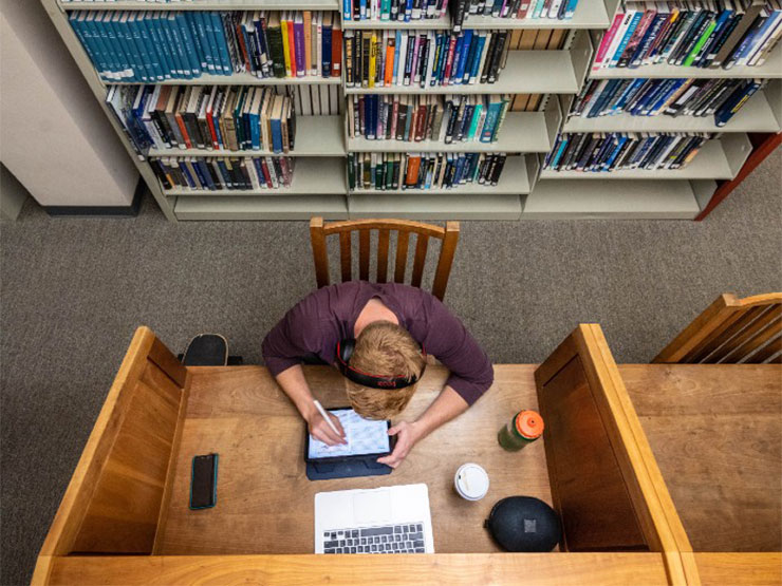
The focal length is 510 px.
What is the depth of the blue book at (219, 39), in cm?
172.2
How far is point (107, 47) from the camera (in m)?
1.67
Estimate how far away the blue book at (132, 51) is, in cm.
168.9
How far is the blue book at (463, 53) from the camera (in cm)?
176.5
